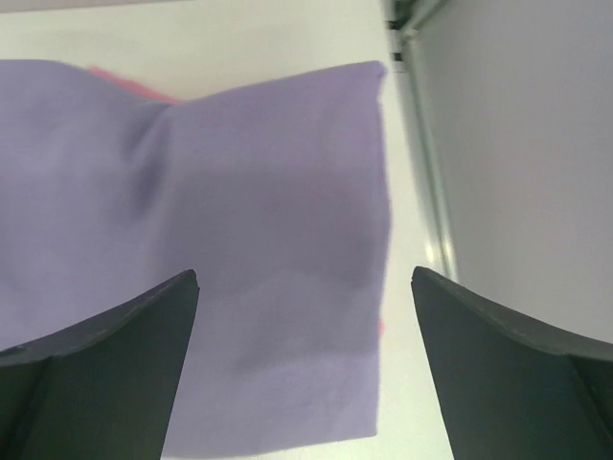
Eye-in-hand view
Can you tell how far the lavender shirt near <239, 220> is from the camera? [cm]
22.9
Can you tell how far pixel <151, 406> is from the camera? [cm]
10.5
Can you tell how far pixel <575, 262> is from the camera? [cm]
24.8
